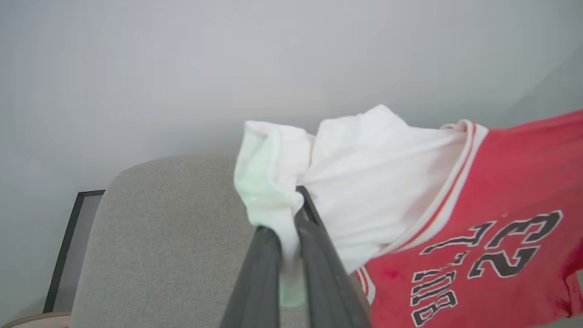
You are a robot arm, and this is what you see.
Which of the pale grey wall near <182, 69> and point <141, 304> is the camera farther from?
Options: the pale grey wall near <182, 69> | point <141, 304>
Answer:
the pale grey wall near <182, 69>
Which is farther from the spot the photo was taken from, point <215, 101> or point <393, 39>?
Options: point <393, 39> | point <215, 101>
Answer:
point <215, 101>
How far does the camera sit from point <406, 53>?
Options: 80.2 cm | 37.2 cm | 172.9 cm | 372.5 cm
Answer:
37.2 cm
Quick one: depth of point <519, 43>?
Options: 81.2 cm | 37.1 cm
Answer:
37.1 cm
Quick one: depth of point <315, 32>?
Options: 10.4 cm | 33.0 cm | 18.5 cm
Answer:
33.0 cm
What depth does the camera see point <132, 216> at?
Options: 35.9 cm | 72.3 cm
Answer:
35.9 cm
